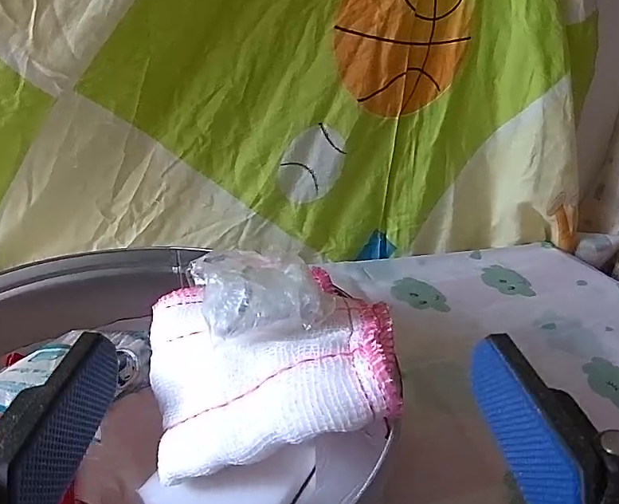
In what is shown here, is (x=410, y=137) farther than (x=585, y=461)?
Yes

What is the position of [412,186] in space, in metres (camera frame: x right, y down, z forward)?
(0.099, -0.062, 0.459)

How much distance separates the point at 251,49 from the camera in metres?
0.39

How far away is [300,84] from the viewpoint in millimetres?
403

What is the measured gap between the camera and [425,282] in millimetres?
429

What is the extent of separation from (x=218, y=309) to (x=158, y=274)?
0.15 meters

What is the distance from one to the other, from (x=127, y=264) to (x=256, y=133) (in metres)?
0.16

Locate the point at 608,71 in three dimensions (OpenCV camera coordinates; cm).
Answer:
(36.2, -20.6, 47.8)

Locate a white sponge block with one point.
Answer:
[232,500]

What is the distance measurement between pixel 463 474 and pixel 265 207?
0.29 metres

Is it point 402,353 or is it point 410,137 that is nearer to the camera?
point 402,353

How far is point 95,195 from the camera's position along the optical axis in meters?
0.40

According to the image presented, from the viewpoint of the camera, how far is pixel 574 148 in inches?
17.16

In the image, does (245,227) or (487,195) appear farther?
(487,195)

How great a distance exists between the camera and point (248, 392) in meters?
0.18

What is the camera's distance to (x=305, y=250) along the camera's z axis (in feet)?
1.51

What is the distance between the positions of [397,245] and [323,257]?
0.08 meters

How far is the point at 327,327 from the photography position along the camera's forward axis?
202 millimetres

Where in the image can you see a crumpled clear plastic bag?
(256, 293)
